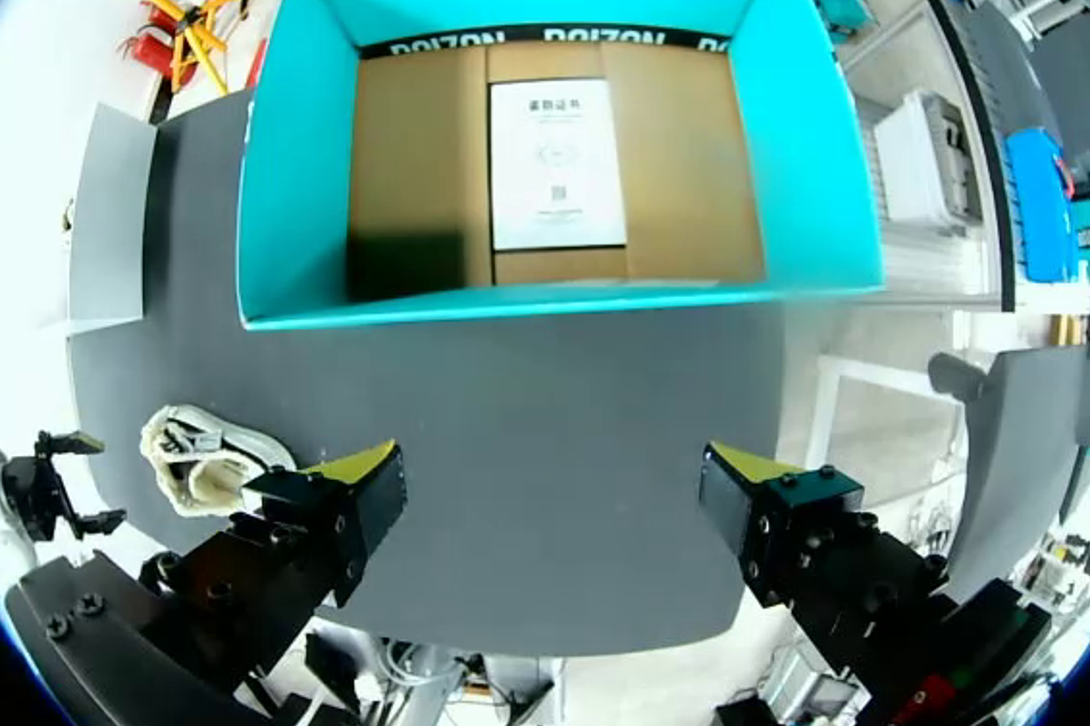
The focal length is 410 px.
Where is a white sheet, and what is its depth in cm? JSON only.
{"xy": [555, 160], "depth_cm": 34.5}
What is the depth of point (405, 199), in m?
0.34
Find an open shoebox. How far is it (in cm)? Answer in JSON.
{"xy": [305, 160], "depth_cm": 26.2}
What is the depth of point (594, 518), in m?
0.35
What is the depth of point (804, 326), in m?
0.45
